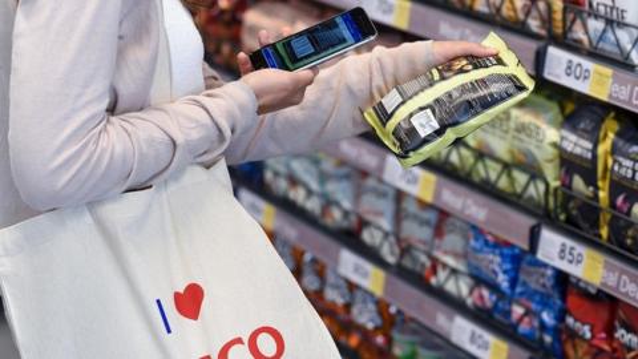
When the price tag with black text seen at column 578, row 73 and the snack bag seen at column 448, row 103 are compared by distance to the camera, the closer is the snack bag.
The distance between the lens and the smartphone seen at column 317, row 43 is 1.96 m.
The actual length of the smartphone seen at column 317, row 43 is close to 0.15 m.
